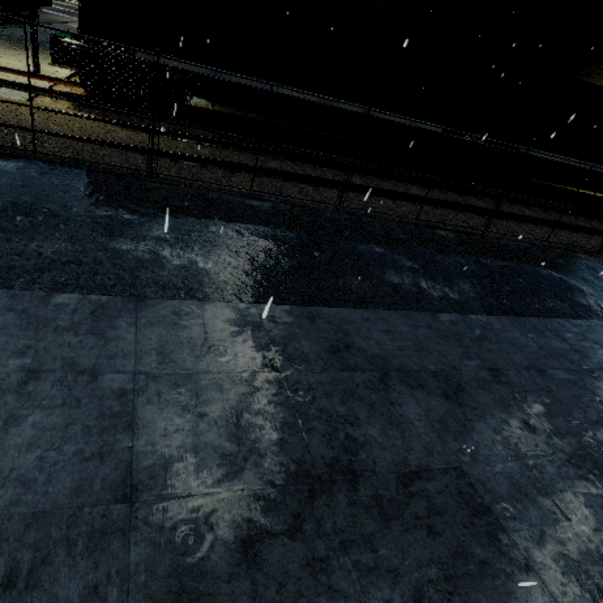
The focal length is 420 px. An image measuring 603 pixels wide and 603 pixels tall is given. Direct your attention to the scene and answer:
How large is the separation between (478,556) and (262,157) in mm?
10737

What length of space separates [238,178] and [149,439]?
745cm

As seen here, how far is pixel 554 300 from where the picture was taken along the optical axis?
9.04 m

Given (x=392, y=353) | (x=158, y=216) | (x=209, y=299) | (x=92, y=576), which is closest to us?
(x=92, y=576)

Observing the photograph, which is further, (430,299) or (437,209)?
(437,209)

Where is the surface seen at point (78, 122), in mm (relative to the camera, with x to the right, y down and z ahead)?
(-5348, -4288, 9939)

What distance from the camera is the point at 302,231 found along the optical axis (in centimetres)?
818

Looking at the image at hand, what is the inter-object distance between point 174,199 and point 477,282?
20.3 feet

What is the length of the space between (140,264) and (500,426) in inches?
198

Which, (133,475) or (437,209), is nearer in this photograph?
(133,475)

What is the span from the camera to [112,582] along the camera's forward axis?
7.44 feet

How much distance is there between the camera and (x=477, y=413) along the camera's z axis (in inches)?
176

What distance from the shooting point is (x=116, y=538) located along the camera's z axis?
2.47 meters

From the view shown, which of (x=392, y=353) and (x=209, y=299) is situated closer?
(x=392, y=353)

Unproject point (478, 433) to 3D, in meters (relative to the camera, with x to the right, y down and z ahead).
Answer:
(1.75, 1.32, 4.18)

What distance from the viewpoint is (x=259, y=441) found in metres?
3.38

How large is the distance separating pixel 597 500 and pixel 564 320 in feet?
13.5

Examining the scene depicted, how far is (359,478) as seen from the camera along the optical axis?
11.0 feet

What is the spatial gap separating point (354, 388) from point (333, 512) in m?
1.45

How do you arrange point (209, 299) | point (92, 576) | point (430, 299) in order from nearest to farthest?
1. point (92, 576)
2. point (209, 299)
3. point (430, 299)

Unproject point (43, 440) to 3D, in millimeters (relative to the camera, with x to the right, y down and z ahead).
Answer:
(-1849, 996, 2881)

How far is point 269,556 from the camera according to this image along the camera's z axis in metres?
2.62

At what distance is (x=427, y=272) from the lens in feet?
27.1
